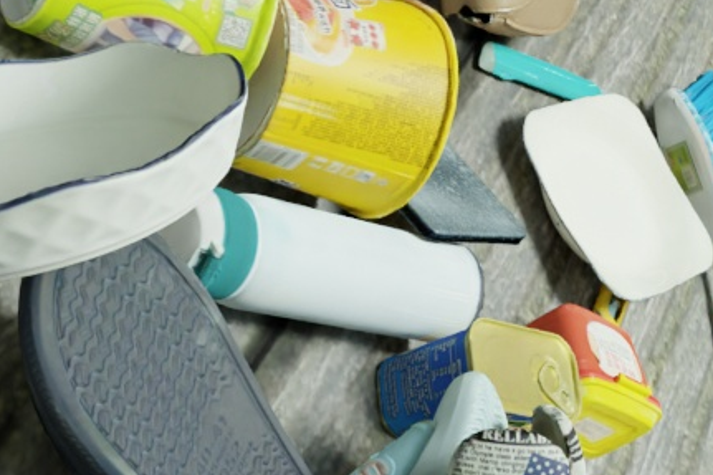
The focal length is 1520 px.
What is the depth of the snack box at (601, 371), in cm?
103.0
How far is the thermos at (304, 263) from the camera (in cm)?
88.2
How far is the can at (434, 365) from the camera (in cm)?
93.7
